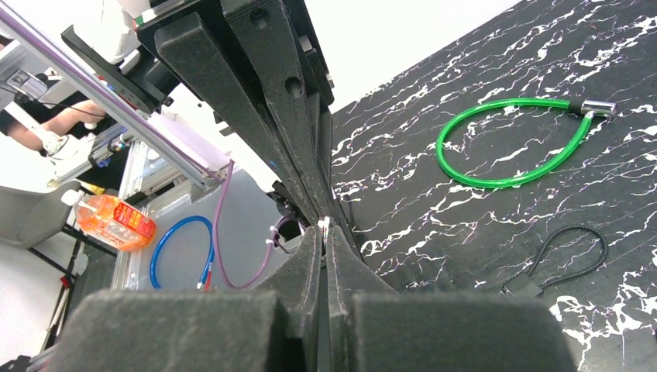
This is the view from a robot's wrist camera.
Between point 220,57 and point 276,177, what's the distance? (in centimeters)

35.4cm

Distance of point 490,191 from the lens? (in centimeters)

51.8cm

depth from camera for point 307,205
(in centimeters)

17.8cm

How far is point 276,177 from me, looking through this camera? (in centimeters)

49.0cm

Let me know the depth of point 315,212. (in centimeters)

18.1cm

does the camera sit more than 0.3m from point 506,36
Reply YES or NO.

YES

